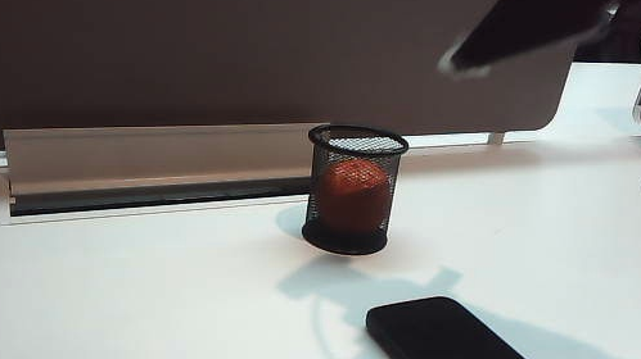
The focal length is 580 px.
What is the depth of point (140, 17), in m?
0.613
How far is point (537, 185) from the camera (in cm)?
75.6
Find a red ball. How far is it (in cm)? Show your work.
Pixel: (353, 194)
Edges: (315, 196), (391, 196)
Span in pixels = 391 − 315 = 76 px
Physical span ≈ 6.9 cm
Depth = focal length × physical span / span in pixels = 580 × 6.9 / 76 = 52.7 cm
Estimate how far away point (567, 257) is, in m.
0.567
